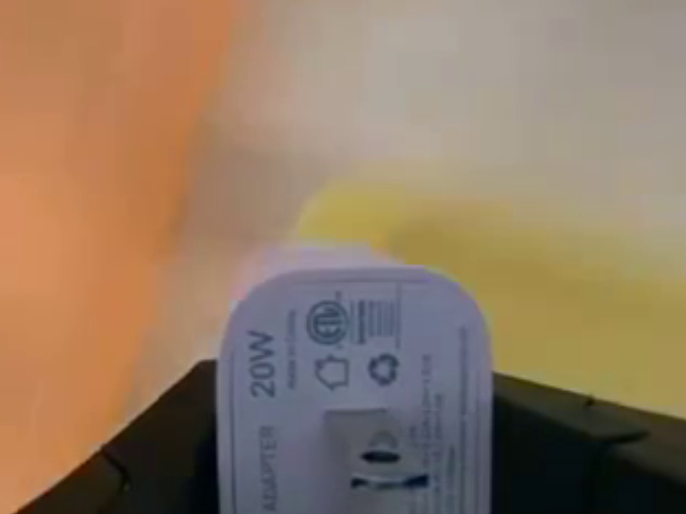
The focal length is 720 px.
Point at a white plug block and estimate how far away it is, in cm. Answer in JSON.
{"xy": [356, 351], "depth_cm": 7.6}
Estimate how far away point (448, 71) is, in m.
0.223
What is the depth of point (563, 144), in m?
0.212
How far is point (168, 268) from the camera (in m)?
0.264
